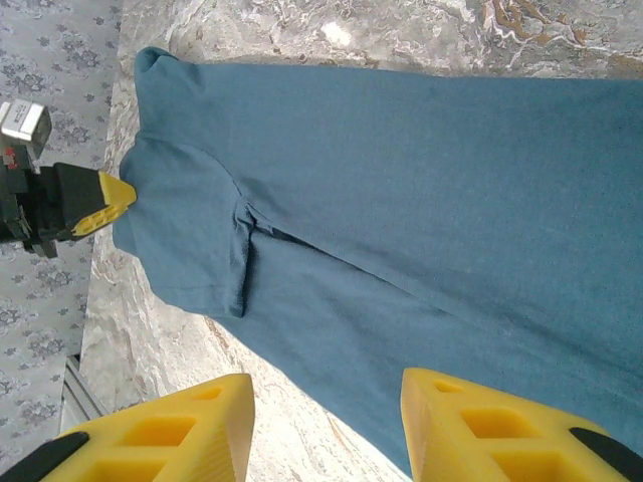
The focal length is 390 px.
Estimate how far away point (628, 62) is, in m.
0.163
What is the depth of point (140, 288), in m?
0.470
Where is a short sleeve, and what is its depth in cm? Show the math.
Pixel: (186, 236)
Opposite edges: (174, 305), (192, 147)
Span in the image = √((192 - 174)² + (305 - 147)²) = 159 px
True span ≈ 15.2 cm
Distance from the camera = focal length × true span / span in the image = 390 × 15.2 / 159 = 37.3 cm
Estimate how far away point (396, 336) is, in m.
0.231
